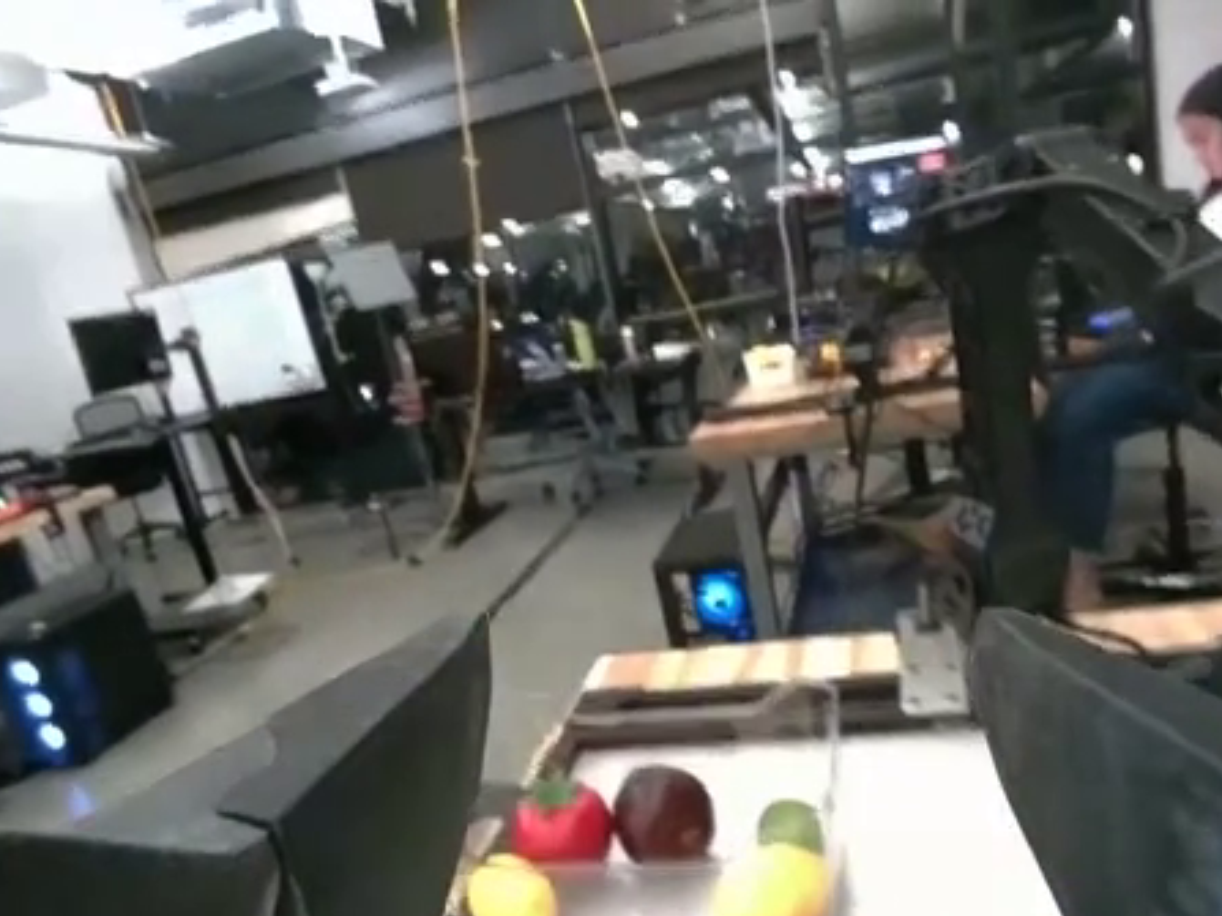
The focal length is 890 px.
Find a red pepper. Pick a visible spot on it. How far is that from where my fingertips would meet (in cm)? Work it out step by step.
Where the fingertips would meet: pixel (733, 655), depth ≈ 11.0 cm
Red pepper: pixel (561, 824), depth ≈ 58.0 cm
Forward = object depth - fingertip depth = 58.0 - 11.0 = 47.0 cm
Right of the fingertips ≈ -6.9 cm
Down from the fingertips ≈ 19.3 cm
Total distance = √(forward² + right² + down²) = √(47.0² + (-6.9)² + 19.3²) = 51.3 cm
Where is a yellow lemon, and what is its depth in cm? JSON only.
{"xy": [512, 900], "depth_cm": 53.9}
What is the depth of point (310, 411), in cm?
487.6
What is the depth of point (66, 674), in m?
2.93
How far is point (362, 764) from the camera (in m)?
0.07
